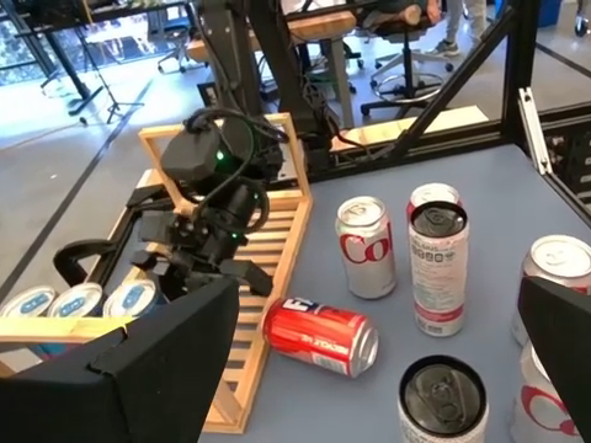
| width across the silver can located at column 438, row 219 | 0.05 m |
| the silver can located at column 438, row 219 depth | 0.38 m |
